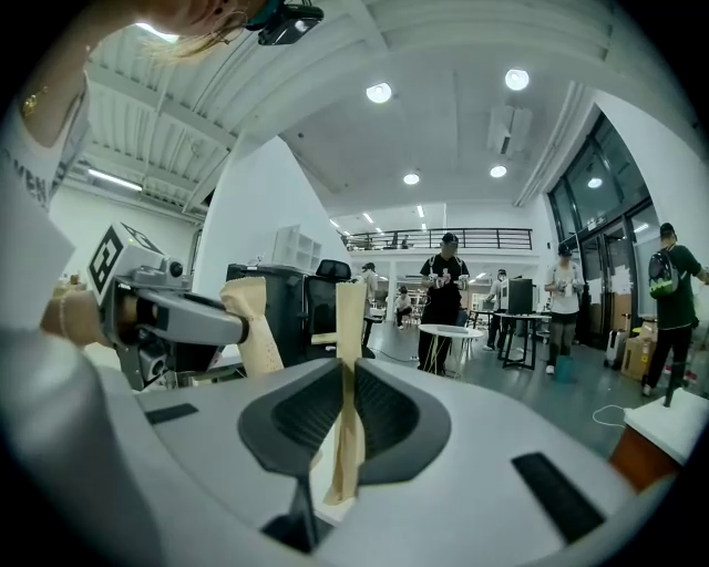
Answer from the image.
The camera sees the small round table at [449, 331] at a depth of 1.1 m.
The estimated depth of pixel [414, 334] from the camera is 3.9 m.
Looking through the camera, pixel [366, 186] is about 6.8 m away.
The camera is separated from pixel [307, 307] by 1.5 m.
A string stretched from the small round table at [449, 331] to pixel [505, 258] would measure 5.8 m.
